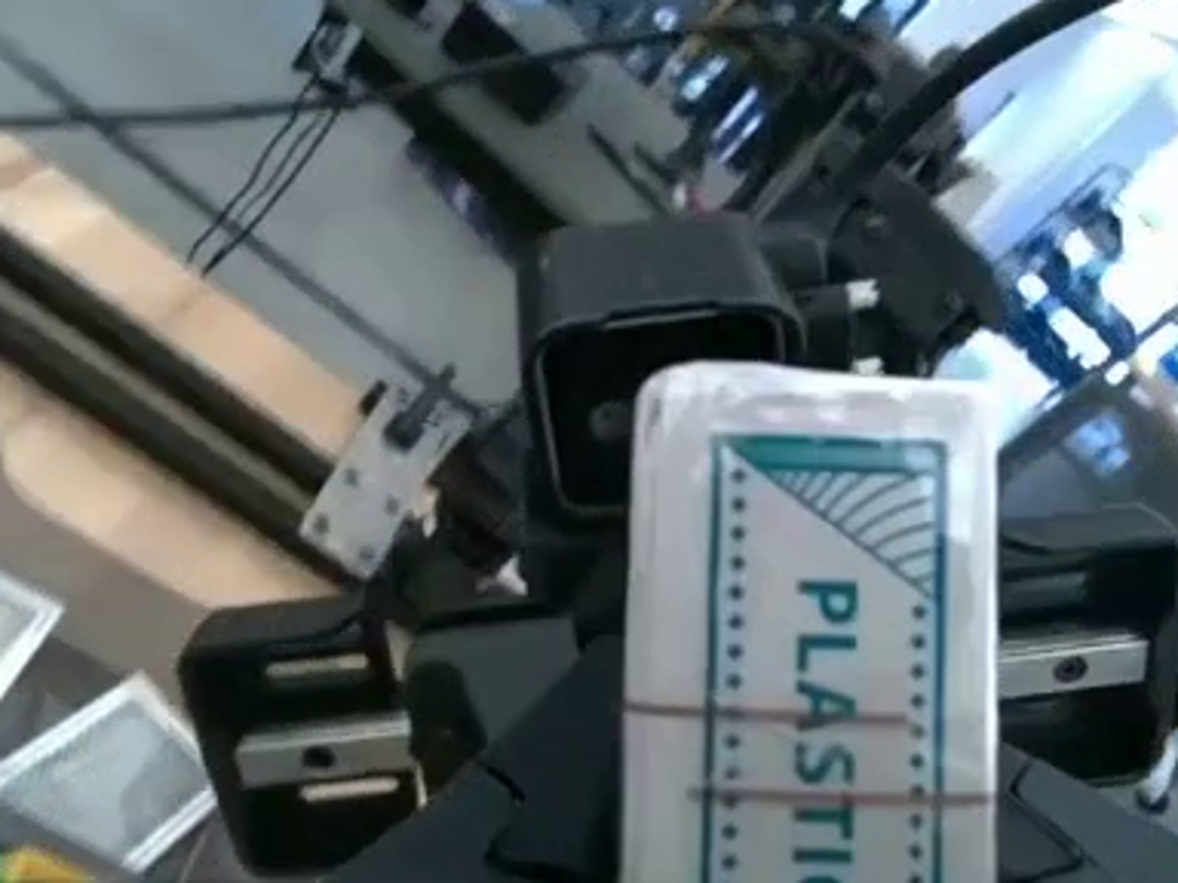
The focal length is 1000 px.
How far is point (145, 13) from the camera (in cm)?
272.3
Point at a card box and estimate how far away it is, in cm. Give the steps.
Position in the image: (814, 682)
Endpoints: (624, 699), (995, 699)
Apparent span = 995 - 624 = 371 px
Actual span ~ 2.4 cm
Depth = focal length * actual span / apparent span = 1000 * 2.4 / 371 = 6.5 cm
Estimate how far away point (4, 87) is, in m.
2.096
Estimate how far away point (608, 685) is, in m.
0.091
